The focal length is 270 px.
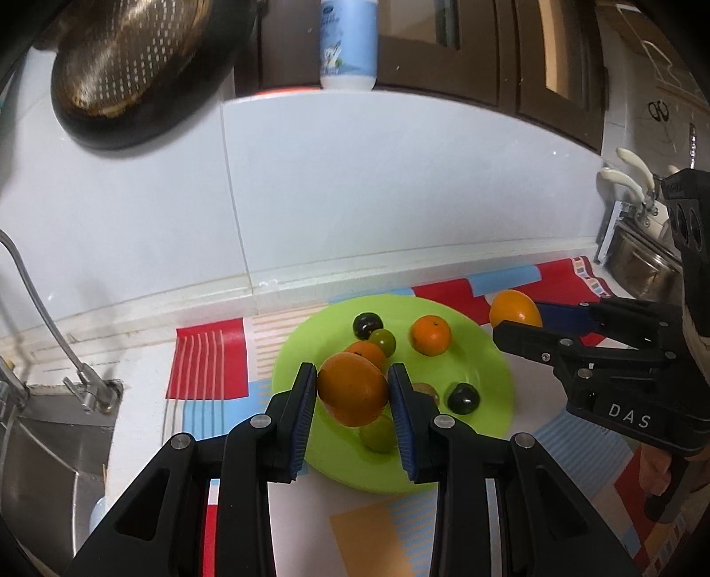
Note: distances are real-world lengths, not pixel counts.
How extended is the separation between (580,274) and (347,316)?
461 millimetres

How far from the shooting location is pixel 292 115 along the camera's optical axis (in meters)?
0.201

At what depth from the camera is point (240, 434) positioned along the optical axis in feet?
0.219

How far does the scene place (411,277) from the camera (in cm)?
32.9

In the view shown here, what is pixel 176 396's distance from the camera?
8.19 inches

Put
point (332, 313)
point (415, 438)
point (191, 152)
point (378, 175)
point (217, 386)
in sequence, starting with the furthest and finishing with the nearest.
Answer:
1. point (332, 313)
2. point (378, 175)
3. point (217, 386)
4. point (191, 152)
5. point (415, 438)

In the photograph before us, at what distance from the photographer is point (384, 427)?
0.179 m

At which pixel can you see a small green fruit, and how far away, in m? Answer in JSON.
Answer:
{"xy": [377, 432], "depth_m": 0.177}

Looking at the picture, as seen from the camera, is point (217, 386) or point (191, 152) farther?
point (217, 386)

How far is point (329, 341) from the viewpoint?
26.9cm

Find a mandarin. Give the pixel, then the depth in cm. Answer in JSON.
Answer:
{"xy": [431, 335], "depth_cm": 24.8}

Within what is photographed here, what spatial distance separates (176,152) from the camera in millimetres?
186

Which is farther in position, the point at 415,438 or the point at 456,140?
the point at 456,140

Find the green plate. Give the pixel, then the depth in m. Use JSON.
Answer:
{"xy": [488, 377], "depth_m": 0.224}

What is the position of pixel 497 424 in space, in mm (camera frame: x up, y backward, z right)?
(-100, -183, 118)

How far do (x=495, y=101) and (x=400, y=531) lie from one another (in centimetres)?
51.3

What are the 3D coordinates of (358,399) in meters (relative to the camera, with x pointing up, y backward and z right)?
(-0.039, -0.103, 0.002)

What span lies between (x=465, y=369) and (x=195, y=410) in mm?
256

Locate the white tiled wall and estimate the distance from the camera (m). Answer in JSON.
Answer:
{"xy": [400, 187], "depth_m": 0.272}

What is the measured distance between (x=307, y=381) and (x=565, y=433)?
250 mm

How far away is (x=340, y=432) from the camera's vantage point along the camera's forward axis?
0.195 meters

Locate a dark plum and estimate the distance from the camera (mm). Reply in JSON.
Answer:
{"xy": [463, 397], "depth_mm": 197}
